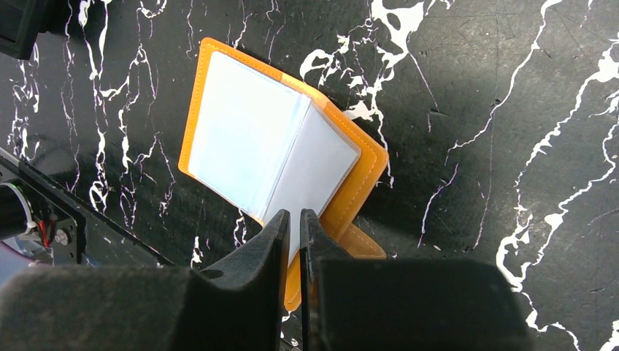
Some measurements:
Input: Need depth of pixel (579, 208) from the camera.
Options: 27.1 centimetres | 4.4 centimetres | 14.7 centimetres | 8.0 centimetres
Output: 14.7 centimetres
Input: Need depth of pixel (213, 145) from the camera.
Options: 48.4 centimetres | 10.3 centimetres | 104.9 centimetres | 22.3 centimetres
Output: 22.3 centimetres
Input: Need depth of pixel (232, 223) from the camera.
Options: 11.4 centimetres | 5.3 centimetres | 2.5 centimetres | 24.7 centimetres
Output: 24.7 centimetres
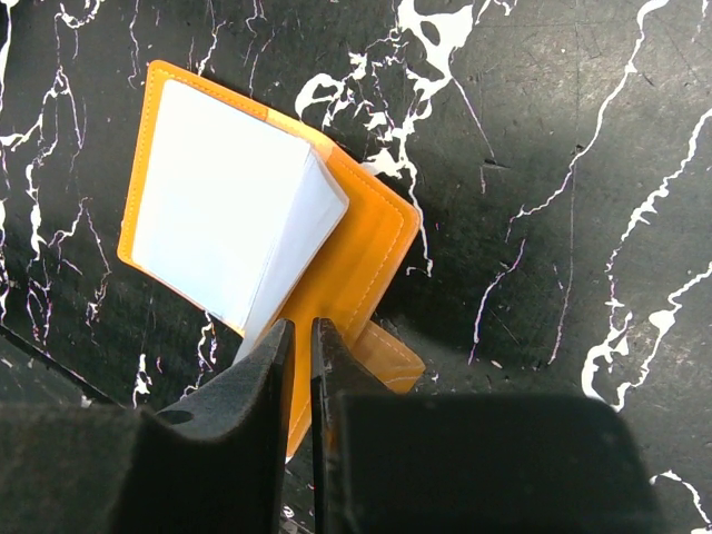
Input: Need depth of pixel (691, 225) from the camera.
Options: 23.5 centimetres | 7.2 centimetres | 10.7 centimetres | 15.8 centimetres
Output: 15.8 centimetres
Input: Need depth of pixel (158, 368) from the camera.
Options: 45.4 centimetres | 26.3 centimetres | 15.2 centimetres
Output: 26.3 centimetres
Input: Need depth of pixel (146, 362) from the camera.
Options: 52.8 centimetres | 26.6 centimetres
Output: 26.6 centimetres
